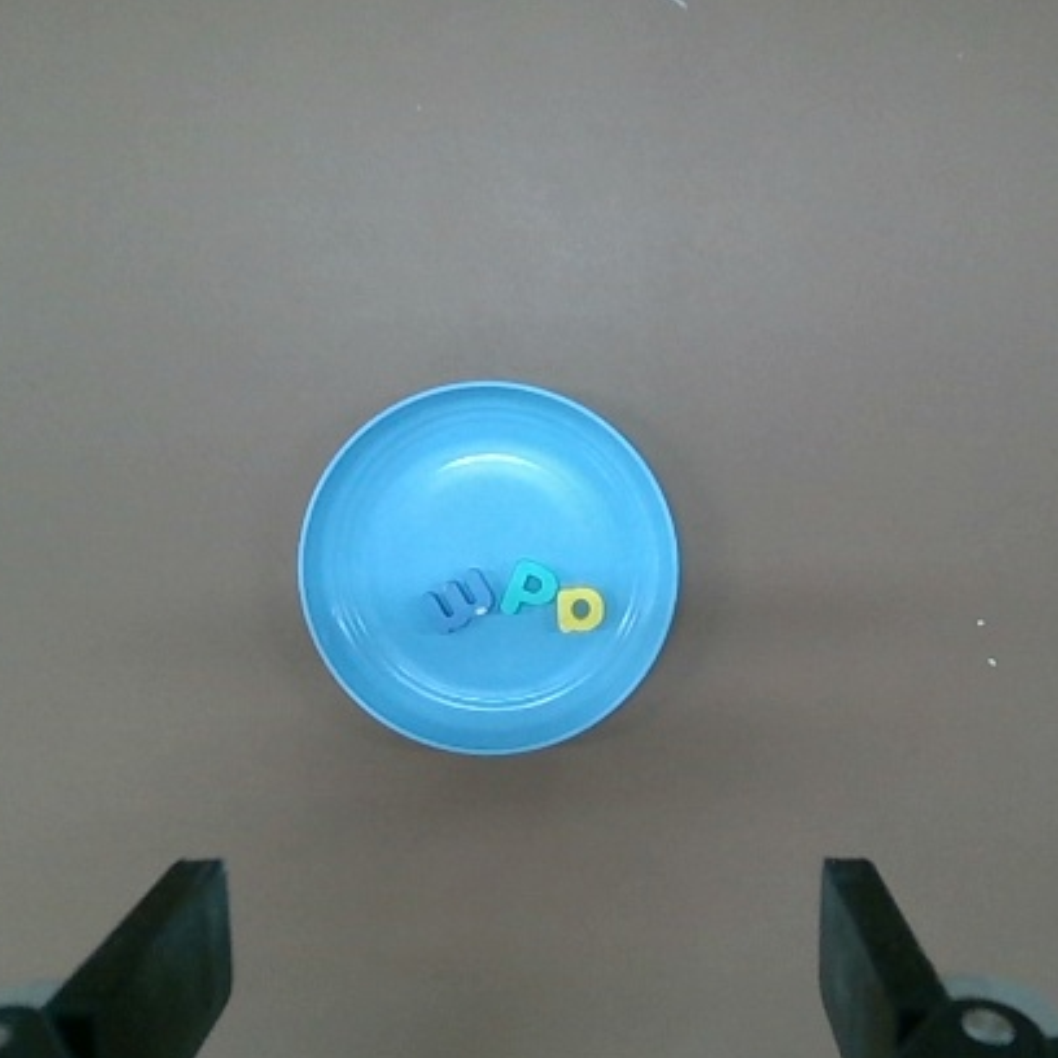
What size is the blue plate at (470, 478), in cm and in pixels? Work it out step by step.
Physical size ≈ 19.7 cm
Edge pixels: (299, 567), (678, 567)
Size in the image = 678 - 299 = 379 px
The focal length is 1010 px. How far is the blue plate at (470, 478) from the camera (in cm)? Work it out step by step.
Distance from the camera = focal length * physical size / size in the image = 1010 * 19.7 / 379 = 52.5 cm
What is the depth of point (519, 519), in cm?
54.0
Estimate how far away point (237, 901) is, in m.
0.564
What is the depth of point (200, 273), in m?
0.525
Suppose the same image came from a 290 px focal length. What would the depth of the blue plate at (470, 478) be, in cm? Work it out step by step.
Distance from the camera = focal length * physical size / size in the image = 290 * 19.7 / 379 = 15.1 cm
